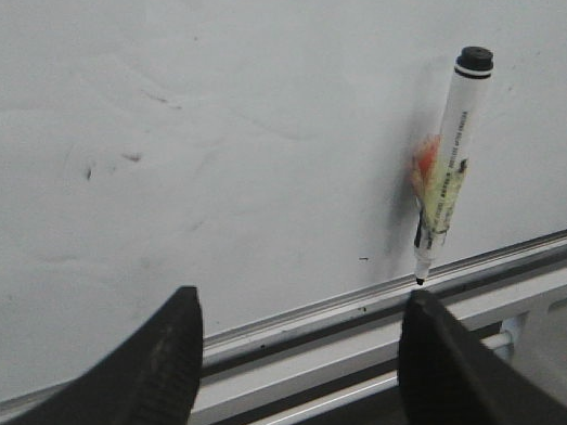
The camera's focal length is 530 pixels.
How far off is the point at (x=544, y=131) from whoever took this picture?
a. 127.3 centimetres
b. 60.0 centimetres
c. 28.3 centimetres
c
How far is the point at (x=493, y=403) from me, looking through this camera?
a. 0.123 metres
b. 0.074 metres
b
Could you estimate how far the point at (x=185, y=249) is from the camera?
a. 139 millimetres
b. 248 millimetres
b
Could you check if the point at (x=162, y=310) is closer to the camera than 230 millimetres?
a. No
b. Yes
b
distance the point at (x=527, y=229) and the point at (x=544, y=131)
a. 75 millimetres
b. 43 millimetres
a
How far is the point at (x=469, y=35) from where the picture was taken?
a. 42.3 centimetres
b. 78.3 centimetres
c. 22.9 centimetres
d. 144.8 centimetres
c
